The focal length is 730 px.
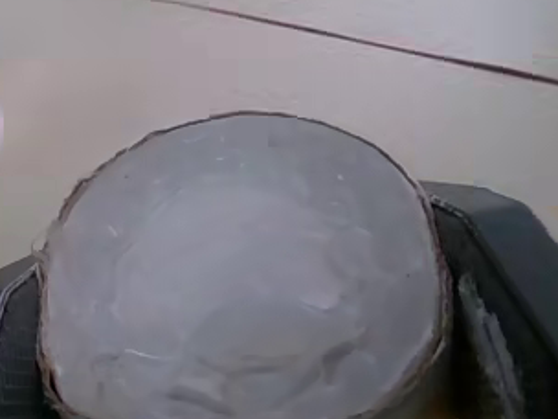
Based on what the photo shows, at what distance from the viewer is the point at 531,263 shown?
7.2 centimetres

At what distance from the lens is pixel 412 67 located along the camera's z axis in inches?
11.20

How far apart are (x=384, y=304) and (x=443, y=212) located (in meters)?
0.015

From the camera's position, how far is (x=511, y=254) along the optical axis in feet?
0.241

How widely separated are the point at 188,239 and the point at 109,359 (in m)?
0.017

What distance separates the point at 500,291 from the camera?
71mm

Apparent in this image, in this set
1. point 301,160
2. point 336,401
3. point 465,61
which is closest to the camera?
point 336,401

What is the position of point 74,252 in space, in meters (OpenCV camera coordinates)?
(-0.024, 0.005, 0.082)

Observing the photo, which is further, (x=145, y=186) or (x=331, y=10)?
(x=331, y=10)

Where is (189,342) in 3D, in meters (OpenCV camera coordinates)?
(-0.009, 0.014, 0.074)

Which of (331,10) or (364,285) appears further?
(331,10)

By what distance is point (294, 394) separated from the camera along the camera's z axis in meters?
0.069

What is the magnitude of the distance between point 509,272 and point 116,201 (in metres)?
0.044

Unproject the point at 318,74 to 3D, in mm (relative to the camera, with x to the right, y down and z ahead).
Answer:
(14, -52, 283)

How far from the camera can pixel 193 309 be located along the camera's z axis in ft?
0.251

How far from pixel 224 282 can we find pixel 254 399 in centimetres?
1.4

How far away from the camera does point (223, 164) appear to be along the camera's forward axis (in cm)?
9.0

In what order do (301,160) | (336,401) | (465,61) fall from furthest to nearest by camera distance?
(465,61) > (301,160) > (336,401)

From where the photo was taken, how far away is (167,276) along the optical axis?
0.261ft

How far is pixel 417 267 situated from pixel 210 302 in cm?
2.2

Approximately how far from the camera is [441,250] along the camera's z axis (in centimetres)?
8.0
